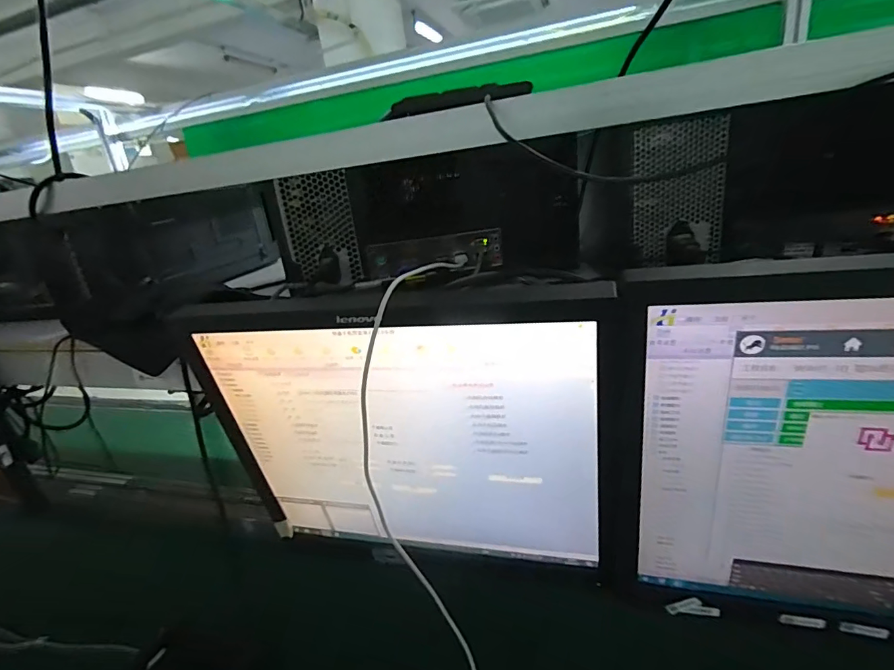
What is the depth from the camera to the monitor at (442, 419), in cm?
40.2
